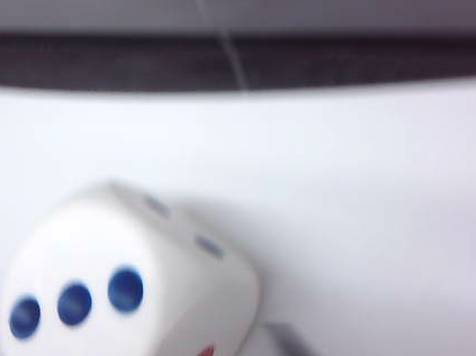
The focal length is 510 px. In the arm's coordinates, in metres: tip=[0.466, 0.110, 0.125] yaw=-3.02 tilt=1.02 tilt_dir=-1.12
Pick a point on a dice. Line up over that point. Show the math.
Dice: at (128, 306)
Spot straight below the gripper: (325, 340)
Gap right in the picture: about -0.050 m
Gap up in the picture: about 0.010 m
Picture right, in the arm's axes = (cos(yaw), sin(yaw)) = (cos(-3.02), sin(-3.02)) = (-0.993, -0.121)
Picture up, in the arm's axes = (-sin(yaw), cos(yaw)) = (0.121, -0.993)
Move = gap right * picture right + gap up * picture up = -0.050 * (-0.993, -0.121) + 0.010 * (0.121, -0.993) = (0.051, -0.004) m
Target = tip + move = (0.466, 0.110) + (0.051, -0.004) = (0.517, 0.106) m
Length of the move = sqrt(0.051^2 + (-0.004)^2) = 0.051 m
Lined up before moving (within 0.02 m)? 0.051 >= 0.02, so no
